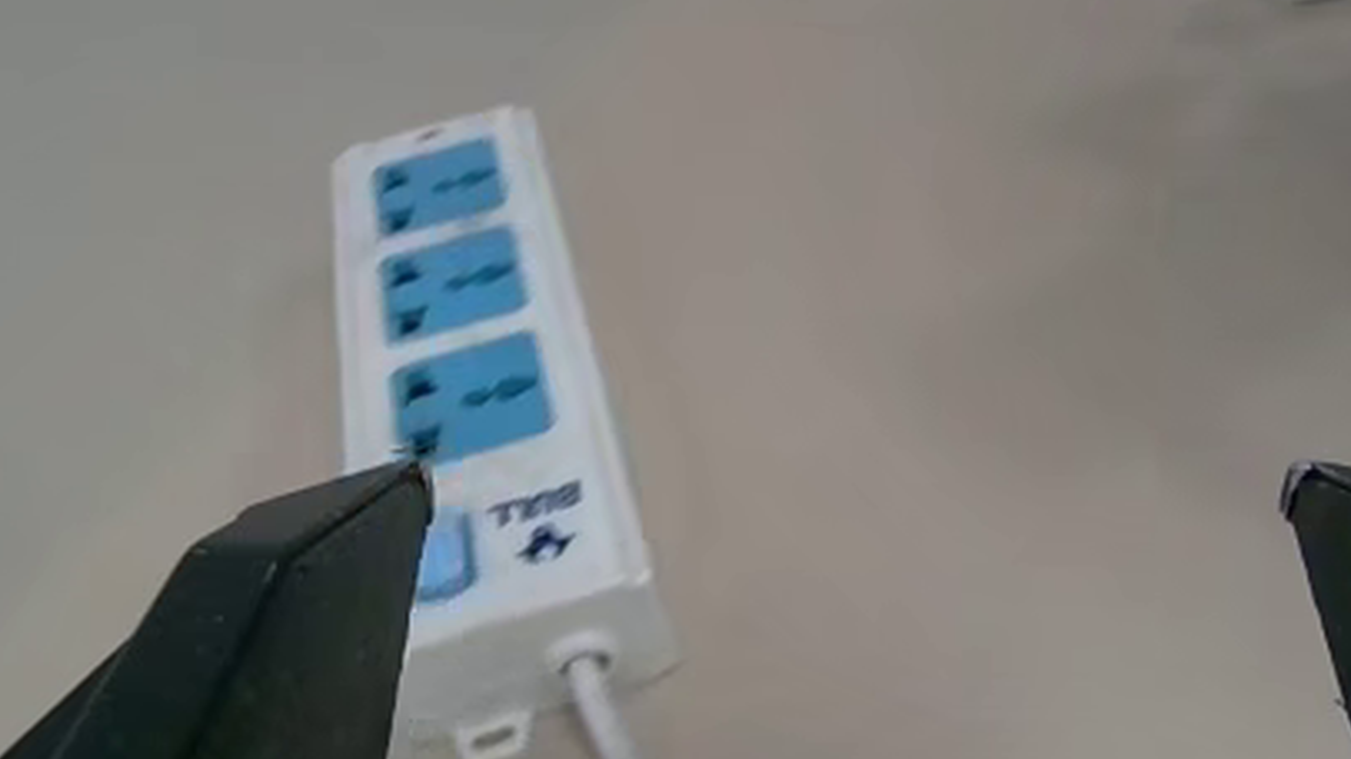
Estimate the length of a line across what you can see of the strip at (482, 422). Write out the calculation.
True size ≈ 5.7 cm
Endpoints: (349, 458), (606, 390)
Size in the image = √((606 − 349)² + (458 − 390)²) = 266 px
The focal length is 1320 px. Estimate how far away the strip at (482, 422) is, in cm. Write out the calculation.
Depth = focal length × true size ÷ size in the image = 1320 × 5.7 ÷ 266 = 28.3 cm
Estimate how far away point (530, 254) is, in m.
0.320
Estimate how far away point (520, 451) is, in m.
0.274
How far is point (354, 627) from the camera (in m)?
0.087
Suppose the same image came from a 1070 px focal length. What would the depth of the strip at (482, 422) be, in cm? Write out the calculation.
Depth = focal length × true size ÷ size in the image = 1070 × 5.7 ÷ 266 = 22.9 cm
